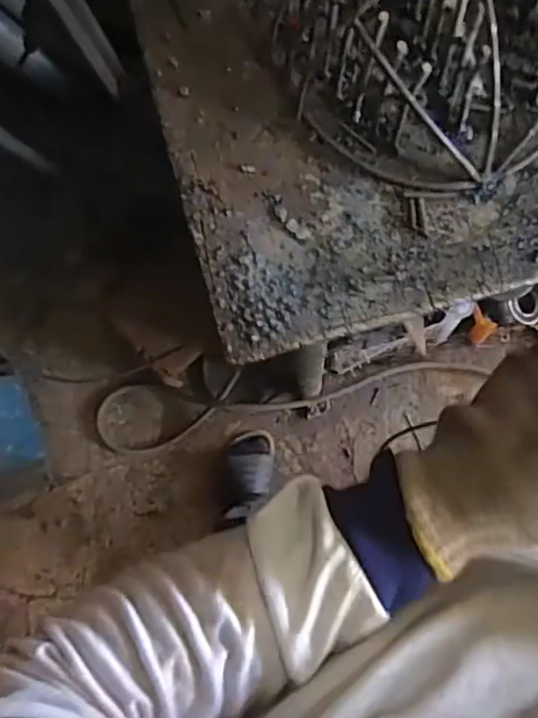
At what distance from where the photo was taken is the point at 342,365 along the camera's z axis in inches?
44.41

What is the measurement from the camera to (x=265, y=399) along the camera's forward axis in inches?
51.49

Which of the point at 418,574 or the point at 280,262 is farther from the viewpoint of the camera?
the point at 280,262

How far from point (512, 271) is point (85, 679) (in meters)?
0.345

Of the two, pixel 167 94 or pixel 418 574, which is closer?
pixel 418 574

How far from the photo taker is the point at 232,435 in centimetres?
131.3

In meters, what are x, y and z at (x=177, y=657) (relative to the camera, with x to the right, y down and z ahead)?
(-0.039, 0.130, 0.277)

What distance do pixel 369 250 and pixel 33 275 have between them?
1123 millimetres

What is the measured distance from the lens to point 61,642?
284 mm

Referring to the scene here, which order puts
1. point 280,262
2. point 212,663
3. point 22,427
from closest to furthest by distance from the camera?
point 212,663, point 280,262, point 22,427

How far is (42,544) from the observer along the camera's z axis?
129.4cm

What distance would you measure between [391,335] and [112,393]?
59.4 cm

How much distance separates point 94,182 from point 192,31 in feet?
3.122

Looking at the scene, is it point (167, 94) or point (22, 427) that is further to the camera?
point (22, 427)

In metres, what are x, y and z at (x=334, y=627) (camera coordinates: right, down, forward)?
(0.030, 0.121, 0.283)

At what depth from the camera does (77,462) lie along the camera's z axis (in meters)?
1.338

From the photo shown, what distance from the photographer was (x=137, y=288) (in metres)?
1.455

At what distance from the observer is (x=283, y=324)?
0.425 m

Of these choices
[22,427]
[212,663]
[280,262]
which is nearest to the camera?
[212,663]

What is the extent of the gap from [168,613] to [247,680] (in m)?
0.047

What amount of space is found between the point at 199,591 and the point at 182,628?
0.056 feet

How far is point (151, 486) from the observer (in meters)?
1.302

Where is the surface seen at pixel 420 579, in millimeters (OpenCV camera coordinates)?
(71, 102, 288)
